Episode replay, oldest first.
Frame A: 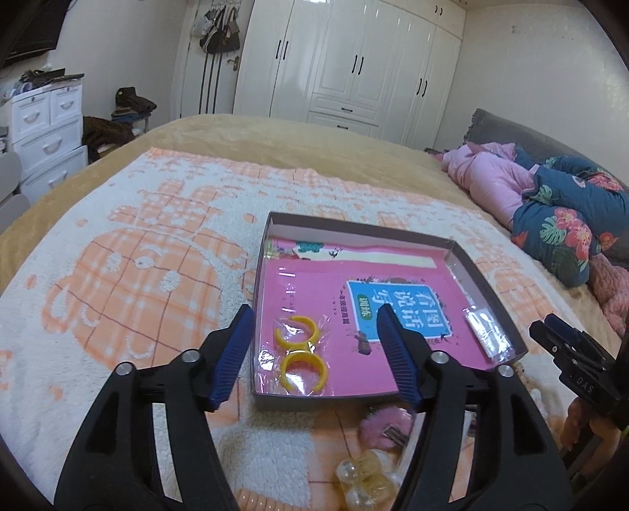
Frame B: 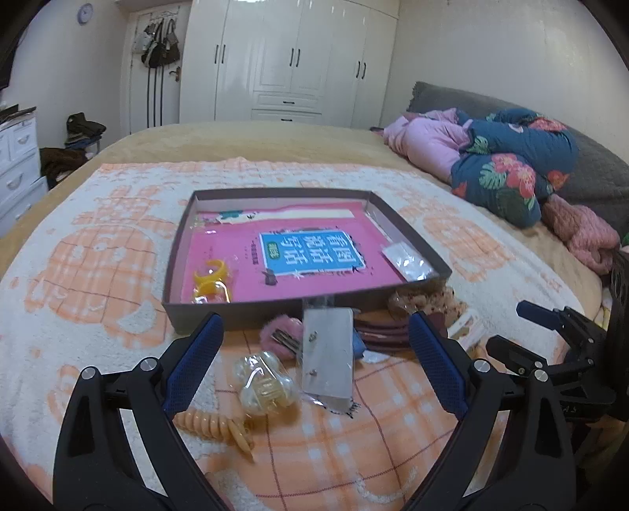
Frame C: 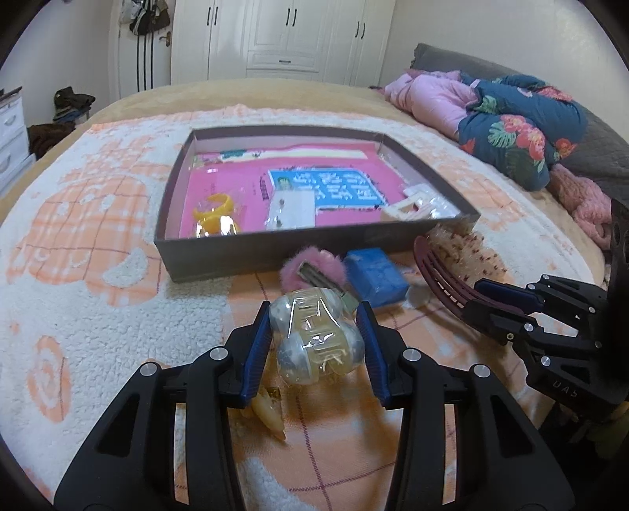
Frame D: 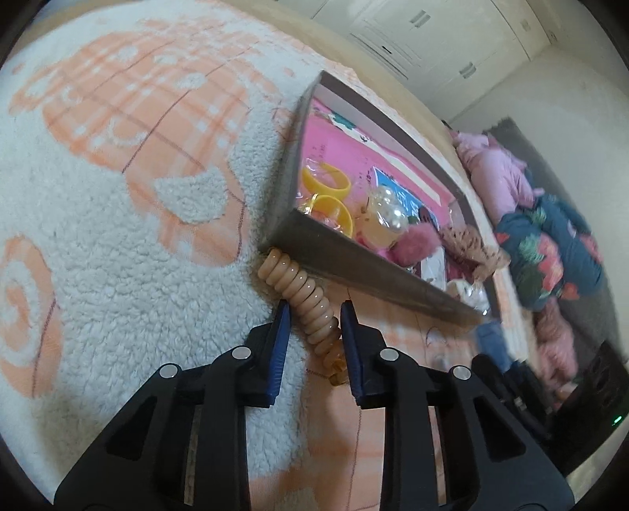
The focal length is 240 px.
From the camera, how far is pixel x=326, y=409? 3.8 inches
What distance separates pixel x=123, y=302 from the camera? 2.7 inches
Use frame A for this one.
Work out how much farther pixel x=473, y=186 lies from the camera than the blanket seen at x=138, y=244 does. 21.9 inches
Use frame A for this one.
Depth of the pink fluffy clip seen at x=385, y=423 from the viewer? 4.9 inches
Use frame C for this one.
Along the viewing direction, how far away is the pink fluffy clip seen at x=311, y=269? 5.4 inches
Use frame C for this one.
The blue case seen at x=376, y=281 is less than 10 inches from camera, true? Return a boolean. true
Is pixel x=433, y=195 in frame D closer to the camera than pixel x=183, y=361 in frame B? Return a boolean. false
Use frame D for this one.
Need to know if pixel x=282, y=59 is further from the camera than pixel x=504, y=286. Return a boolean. false
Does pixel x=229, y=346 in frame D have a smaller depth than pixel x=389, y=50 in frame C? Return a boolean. true
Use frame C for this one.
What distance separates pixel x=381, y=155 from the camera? 14.3 inches
